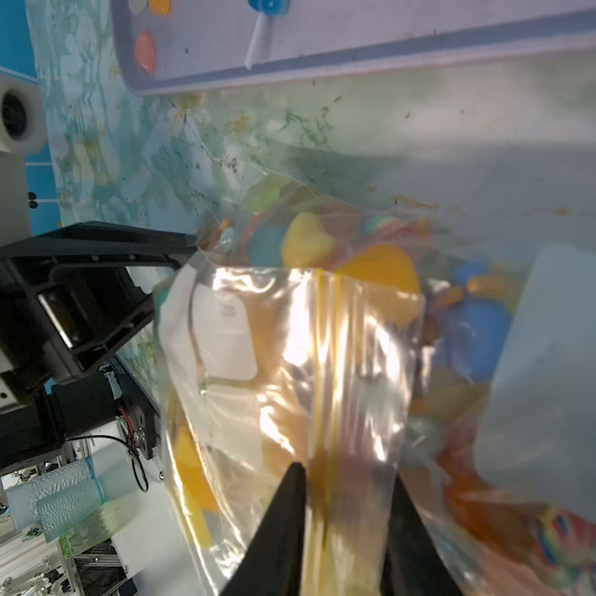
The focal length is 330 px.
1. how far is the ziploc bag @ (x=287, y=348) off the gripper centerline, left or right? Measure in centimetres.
Left 1.2 centimetres
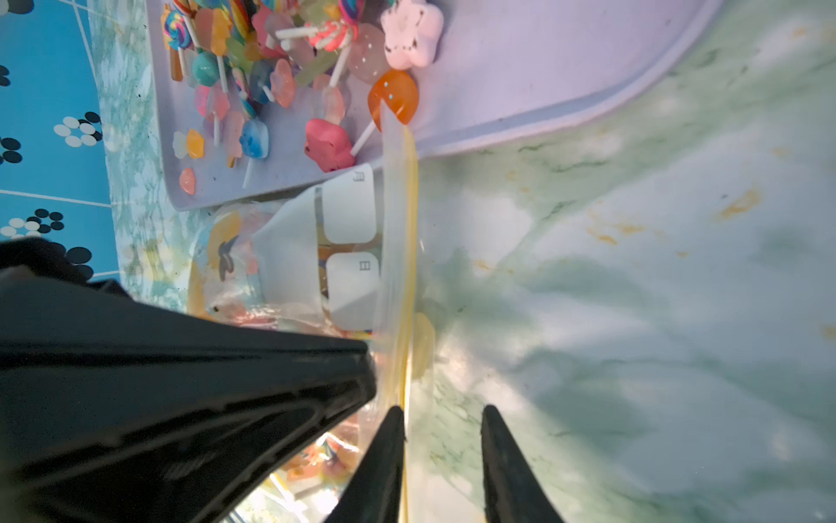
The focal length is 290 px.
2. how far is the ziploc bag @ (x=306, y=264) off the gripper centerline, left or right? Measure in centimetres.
Left 4.9 centimetres
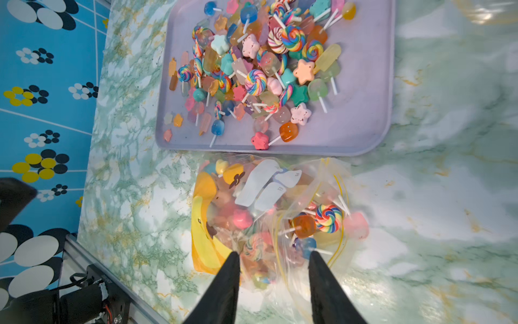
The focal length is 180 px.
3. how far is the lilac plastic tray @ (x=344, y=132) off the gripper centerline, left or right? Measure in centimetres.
Right 7.7 centimetres
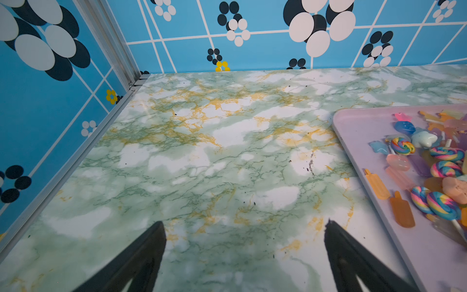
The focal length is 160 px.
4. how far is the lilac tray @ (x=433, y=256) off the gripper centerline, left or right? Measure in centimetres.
Right 17.4 centimetres
